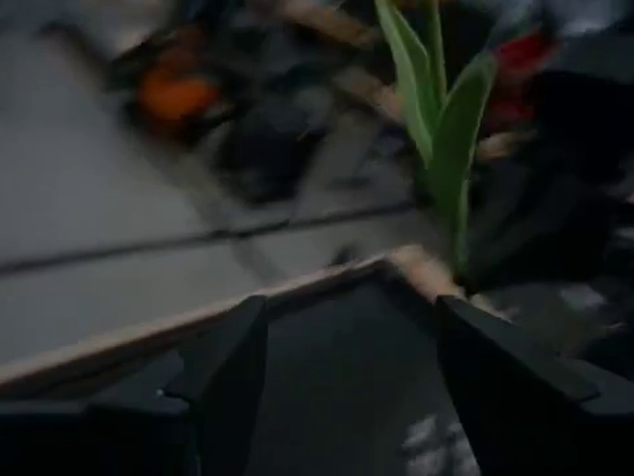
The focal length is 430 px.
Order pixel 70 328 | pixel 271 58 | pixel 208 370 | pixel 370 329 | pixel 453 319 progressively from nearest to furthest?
pixel 208 370 → pixel 453 319 → pixel 370 329 → pixel 70 328 → pixel 271 58

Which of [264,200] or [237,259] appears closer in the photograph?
[237,259]

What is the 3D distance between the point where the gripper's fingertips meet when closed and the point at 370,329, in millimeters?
561

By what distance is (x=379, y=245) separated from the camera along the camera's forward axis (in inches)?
115.58

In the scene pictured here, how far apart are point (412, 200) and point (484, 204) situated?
3.749 m

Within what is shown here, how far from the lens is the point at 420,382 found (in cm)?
60.2

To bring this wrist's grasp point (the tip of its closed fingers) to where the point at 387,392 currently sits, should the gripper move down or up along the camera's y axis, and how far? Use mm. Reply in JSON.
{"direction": "down", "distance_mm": 182}

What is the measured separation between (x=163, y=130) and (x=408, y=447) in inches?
105.53

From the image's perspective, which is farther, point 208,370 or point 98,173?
point 98,173

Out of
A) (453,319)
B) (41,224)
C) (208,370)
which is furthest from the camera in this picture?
(41,224)

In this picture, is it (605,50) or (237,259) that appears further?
(237,259)

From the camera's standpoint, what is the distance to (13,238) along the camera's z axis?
163.2 cm

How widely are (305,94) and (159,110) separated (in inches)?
73.82

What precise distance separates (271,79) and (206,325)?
135.32 inches

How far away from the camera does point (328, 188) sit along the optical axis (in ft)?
10.959

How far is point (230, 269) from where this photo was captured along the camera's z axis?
2.056 meters

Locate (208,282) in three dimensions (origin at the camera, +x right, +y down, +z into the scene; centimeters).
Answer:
(-48.8, 19.8, 190.8)

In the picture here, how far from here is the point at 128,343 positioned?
435 mm

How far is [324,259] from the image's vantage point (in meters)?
2.480

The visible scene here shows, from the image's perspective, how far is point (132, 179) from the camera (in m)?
2.319

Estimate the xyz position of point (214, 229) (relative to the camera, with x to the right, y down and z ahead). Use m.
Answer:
(-0.542, -0.045, 2.260)

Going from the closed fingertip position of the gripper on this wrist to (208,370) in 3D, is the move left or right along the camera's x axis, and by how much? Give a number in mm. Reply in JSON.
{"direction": "left", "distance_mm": 26}

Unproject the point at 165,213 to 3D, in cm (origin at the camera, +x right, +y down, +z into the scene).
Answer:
(-77.6, -12.5, 218.5)

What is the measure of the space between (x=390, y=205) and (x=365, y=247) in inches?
34.39

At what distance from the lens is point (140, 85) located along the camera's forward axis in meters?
2.643

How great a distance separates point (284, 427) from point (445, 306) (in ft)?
1.319

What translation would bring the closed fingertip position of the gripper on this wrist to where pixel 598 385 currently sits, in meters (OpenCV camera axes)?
(0.032, 0.002, -0.047)
